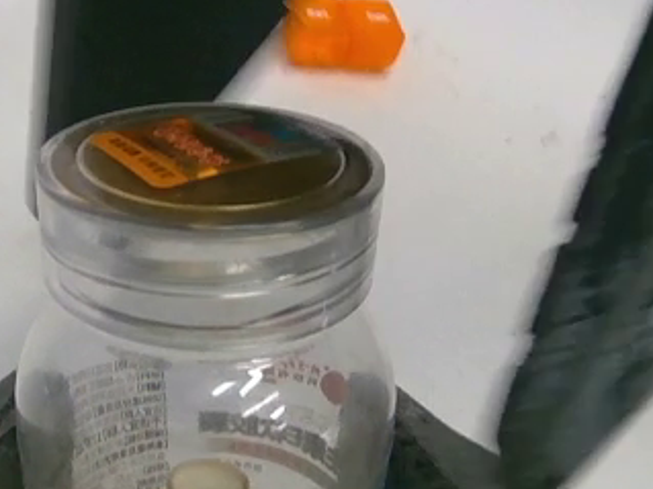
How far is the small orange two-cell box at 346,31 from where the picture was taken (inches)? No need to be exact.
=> 17 in.
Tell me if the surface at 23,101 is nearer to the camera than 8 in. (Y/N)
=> N.
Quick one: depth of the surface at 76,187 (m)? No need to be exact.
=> 0.09 m.
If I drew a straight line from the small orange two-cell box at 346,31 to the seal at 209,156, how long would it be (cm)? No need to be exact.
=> 34 cm.
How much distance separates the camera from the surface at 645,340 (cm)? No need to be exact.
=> 8 cm.
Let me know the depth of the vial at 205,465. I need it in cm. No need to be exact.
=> 9 cm.
